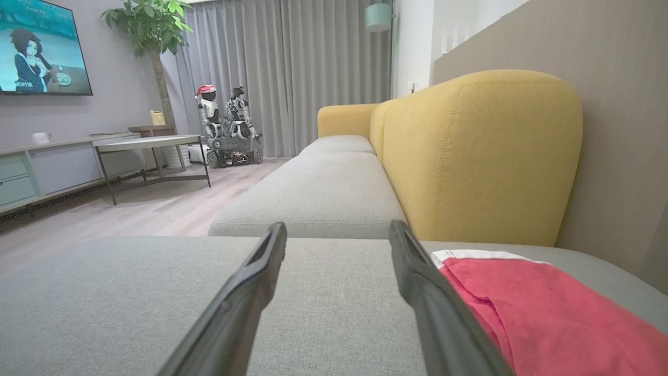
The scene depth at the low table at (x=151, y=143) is 191.8 centimeters.
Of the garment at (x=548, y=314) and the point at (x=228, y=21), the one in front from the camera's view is the garment at (x=548, y=314).
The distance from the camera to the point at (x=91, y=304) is 32.4 centimeters.
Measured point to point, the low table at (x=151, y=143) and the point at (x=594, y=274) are 242.8 centimeters apart.
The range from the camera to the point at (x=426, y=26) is 172.0 centimeters.
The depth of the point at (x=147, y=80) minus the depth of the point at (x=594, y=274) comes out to 261.8 centimeters.
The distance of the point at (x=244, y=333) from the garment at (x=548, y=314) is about 24.1 centimeters.
